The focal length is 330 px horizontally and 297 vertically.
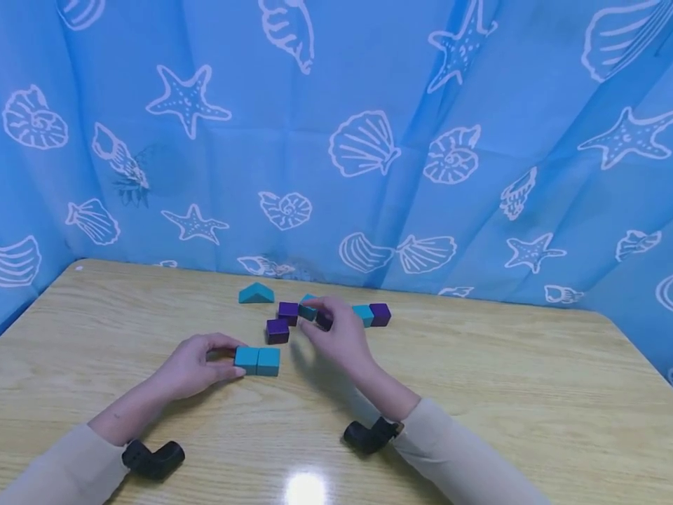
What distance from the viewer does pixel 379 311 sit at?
547 mm

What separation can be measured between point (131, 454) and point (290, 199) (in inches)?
15.31

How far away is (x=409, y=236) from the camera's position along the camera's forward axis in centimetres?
55.0

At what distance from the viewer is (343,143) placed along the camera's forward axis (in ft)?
1.457

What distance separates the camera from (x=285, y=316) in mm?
513

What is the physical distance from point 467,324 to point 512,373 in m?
0.103

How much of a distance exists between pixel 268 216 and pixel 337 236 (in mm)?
118

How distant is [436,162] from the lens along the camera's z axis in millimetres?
471

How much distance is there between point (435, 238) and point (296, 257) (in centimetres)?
23.4

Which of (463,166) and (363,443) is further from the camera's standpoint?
(463,166)

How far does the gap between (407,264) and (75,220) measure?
577 millimetres

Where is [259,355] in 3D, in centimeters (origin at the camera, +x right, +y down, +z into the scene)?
(-10.5, 15.7, 44.6)

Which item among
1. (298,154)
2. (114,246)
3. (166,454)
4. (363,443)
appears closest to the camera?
(166,454)

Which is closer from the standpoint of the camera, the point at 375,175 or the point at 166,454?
the point at 166,454

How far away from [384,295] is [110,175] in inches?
19.88

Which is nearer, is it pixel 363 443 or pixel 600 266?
pixel 363 443

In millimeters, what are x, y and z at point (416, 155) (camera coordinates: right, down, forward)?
(100, -136, 432)

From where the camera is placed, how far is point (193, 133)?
0.407 metres

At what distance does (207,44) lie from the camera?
0.348m

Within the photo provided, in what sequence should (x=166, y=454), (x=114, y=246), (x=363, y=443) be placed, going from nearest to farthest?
(x=166, y=454) < (x=363, y=443) < (x=114, y=246)

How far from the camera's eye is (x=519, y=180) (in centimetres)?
45.8

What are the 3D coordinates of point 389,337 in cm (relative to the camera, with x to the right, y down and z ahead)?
(8.4, 15.4, 55.0)

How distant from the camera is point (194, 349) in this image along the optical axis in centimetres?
38.7
